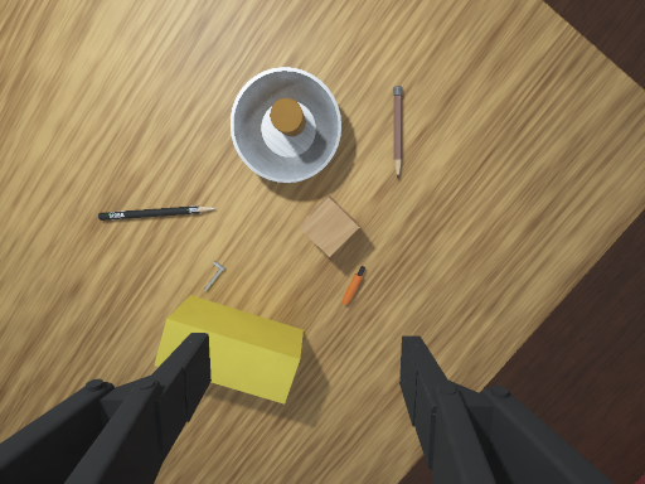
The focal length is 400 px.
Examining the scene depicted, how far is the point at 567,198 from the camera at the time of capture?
433 mm

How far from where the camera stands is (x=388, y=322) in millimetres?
462

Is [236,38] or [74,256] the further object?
[74,256]

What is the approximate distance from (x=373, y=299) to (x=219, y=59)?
0.302m

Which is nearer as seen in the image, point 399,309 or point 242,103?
point 242,103

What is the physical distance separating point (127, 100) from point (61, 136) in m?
0.082

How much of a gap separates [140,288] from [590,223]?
50.5cm

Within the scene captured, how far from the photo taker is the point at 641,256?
1.168m

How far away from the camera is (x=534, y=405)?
1262 mm

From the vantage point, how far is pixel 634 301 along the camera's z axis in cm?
119.5

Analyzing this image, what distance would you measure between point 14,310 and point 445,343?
19.59 inches

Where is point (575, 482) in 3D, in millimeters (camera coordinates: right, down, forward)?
(54, 51, 85)

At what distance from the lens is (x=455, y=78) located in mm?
410

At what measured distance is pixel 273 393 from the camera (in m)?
0.402

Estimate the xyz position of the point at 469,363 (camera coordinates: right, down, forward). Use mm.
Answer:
(173, 143, 472)

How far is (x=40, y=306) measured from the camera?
1.503 feet
